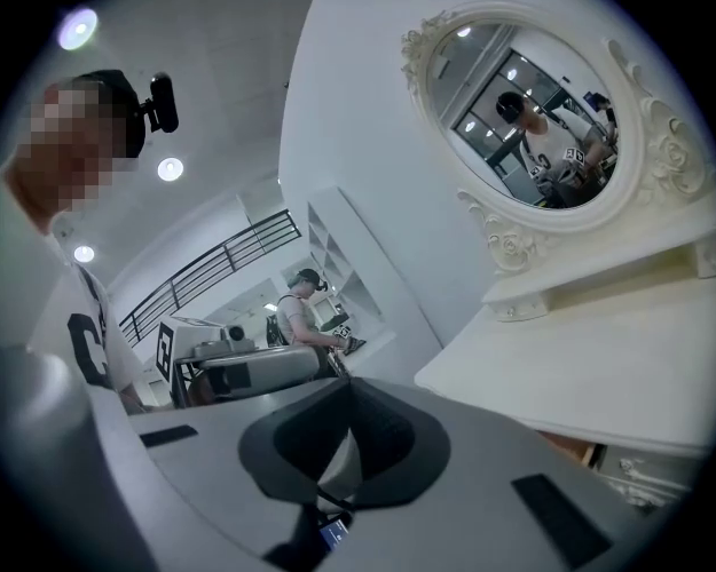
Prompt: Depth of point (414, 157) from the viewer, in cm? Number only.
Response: 58.5

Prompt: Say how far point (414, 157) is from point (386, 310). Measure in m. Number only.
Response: 0.834

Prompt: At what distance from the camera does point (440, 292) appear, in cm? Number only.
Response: 88.5

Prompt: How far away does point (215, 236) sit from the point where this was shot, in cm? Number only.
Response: 300.4

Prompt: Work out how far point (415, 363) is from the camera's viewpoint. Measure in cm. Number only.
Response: 103.8

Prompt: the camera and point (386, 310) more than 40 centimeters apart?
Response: yes

